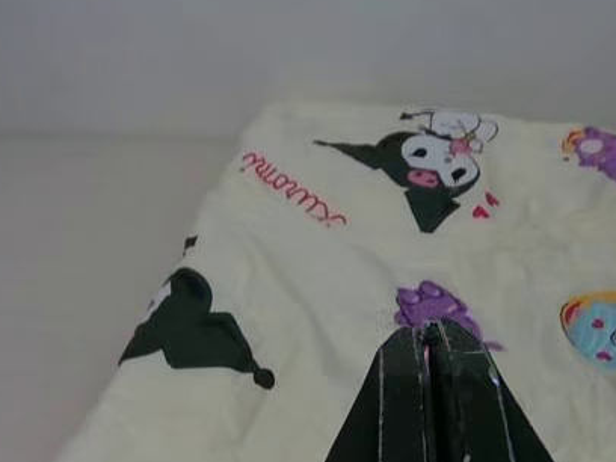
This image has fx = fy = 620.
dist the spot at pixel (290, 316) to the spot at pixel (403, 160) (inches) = 13.0
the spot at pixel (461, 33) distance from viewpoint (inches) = 34.0
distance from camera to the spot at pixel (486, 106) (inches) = 36.4
